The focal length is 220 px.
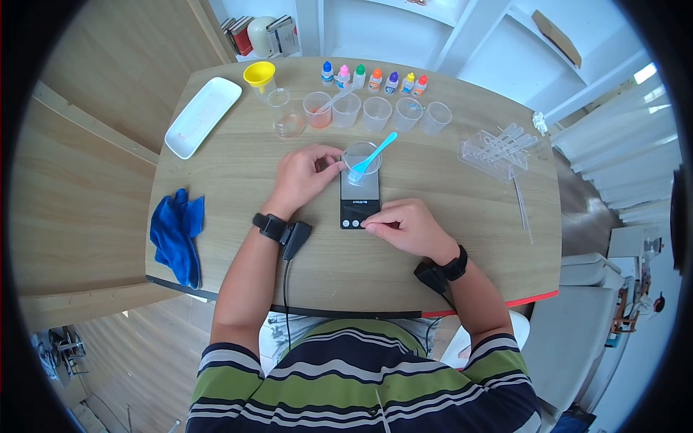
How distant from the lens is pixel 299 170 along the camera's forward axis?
338 millimetres

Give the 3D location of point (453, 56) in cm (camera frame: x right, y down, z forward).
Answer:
(53.9, -83.8, 81.4)

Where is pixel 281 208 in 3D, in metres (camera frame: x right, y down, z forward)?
(-0.107, -0.017, 0.343)

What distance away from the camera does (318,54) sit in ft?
3.376

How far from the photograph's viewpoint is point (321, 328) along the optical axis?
471 millimetres

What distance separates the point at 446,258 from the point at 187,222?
497mm

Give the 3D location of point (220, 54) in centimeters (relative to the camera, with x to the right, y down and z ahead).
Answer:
(-56.1, -72.4, 64.4)

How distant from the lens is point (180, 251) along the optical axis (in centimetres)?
35.0

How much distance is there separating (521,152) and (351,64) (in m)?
0.465

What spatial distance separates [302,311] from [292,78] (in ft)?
1.725

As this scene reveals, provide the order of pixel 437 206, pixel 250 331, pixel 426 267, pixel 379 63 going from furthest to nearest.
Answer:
1. pixel 379 63
2. pixel 437 206
3. pixel 426 267
4. pixel 250 331

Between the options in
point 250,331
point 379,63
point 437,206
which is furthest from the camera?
point 379,63

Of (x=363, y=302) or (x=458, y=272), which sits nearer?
(x=458, y=272)

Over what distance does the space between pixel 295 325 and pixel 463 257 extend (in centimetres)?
41.2

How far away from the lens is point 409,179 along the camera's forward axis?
0.424 m

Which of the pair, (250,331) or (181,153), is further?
(181,153)

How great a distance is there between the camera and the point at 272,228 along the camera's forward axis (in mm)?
340

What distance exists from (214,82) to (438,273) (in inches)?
26.27

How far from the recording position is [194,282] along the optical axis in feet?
1.181

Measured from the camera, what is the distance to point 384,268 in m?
0.404

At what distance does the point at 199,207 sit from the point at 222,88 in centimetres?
29.5

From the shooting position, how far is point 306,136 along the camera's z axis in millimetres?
420

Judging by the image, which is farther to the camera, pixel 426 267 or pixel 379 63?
pixel 379 63
